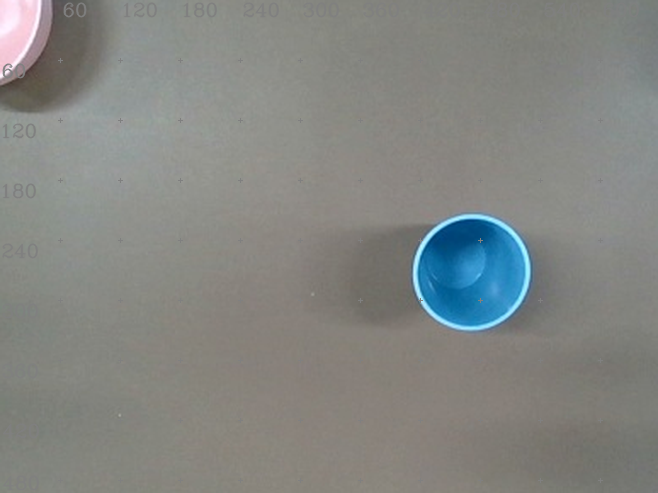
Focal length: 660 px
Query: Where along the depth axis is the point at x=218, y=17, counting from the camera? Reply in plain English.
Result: The distance from the camera to the point at x=218, y=17 is 55 cm.
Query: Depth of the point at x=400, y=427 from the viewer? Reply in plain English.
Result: The point at x=400, y=427 lies at roughly 56 cm from the camera.
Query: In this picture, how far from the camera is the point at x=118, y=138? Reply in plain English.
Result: From the lens, the point at x=118, y=138 is about 56 cm away.
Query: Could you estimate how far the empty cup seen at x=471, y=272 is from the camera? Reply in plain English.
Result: The range from the camera to the empty cup seen at x=471, y=272 is 54 cm.
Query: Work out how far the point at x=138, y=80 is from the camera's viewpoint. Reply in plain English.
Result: Relative to the camera, the point at x=138, y=80 sits at a depth of 56 cm.
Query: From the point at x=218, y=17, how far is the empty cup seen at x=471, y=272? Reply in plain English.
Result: Straight-line distance, the point at x=218, y=17 to the empty cup seen at x=471, y=272: 29 cm.
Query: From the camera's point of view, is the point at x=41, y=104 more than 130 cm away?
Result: No.
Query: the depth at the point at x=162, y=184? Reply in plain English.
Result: The camera's distance to the point at x=162, y=184 comes out to 56 cm.
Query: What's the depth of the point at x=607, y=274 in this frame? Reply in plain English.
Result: The scene depth at the point at x=607, y=274 is 53 cm.
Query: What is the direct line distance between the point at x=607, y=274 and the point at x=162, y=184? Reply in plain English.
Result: The point at x=607, y=274 and the point at x=162, y=184 are 38 cm apart.
